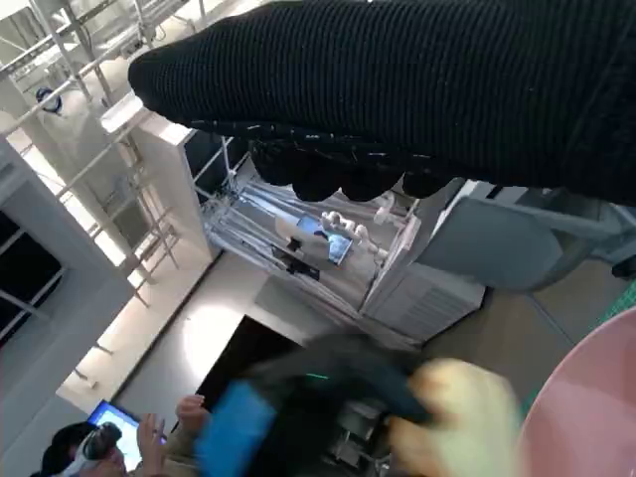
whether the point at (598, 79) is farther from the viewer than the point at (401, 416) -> no
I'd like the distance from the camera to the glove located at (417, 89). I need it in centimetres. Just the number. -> 8.7
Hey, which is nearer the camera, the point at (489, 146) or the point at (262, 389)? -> point at (489, 146)
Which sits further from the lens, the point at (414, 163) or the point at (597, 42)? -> point at (414, 163)
